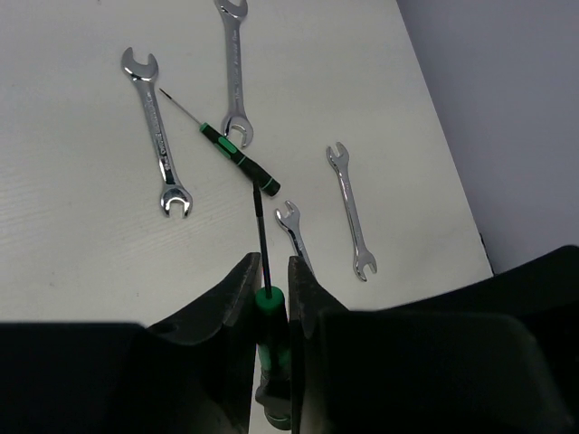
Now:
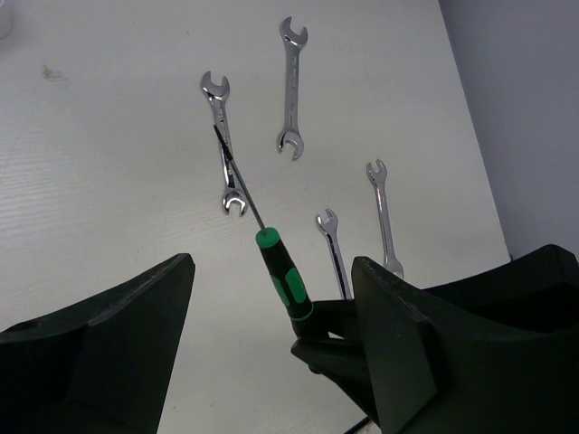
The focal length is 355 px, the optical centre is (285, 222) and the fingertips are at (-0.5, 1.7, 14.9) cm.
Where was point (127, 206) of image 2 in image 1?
[34, 217]
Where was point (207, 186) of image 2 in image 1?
[139, 185]
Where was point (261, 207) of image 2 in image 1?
[209, 205]
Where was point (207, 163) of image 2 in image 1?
[137, 156]
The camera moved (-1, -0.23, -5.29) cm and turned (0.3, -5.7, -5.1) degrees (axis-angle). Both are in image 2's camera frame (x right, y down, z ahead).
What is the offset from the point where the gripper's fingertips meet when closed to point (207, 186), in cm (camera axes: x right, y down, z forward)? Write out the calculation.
Same point in image 1: (139, 185)
Lens distortion: small
With the camera's turn undone = (139, 185) rotated by (-0.3, 5.7, 5.1) degrees = (182, 177)
Disparity in x = 182 - 207 = -25 px
Pixels from centre = 182 - 285 = -103 px
Depth = (focal length * move right - pixels from centre * move ahead) / disparity = (355 * (-1) - (-103) * (-5.29)) / (-25) = (-355 - 544.87) / (-25) = -899.87 / (-25) = 36.0 cm
Right of the camera = (x - centre x) * depth / focal length = (207 - 285) * 36.0 / 355 = -7.9 cm
Down from the camera = (y - centre y) * depth / focal length = (186 - 222) * 36.0 / 355 = -3.7 cm
Offset = (right, down, depth) - fingertips = (-7.9, -3.7, 36.0) - (-0.5, 1.7, 14.9) = (-7.4, -5.4, 21.1) cm
Between the fingers? no
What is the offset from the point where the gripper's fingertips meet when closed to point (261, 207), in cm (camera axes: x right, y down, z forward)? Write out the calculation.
Same point in image 1: (209, 205)
Lens distortion: small
With the camera's turn undone = (209, 205) rotated by (-0.3, 5.7, 5.1) degrees = (247, 202)
Disparity in x = 247 - 261 = -14 px
Pixels from centre = 247 - 285 = -38 px
Depth = (focal length * move right - pixels from centre * move ahead) / disparity = (355 * (-1) - (-38) * (-5.29)) / (-14) = (-355 - 201.02) / (-14) = -556.02 / (-14) = 39.7 cm
Right of the camera = (x - centre x) * depth / focal length = (261 - 285) * 39.7 / 355 = -2.7 cm
Down from the camera = (y - centre y) * depth / focal length = (207 - 222) * 39.7 / 355 = -1.7 cm
Offset = (right, down, depth) - fingertips = (-2.7, -1.7, 39.7) - (-0.5, 1.7, 14.9) = (-2.2, -3.4, 24.8) cm
Between the fingers? no
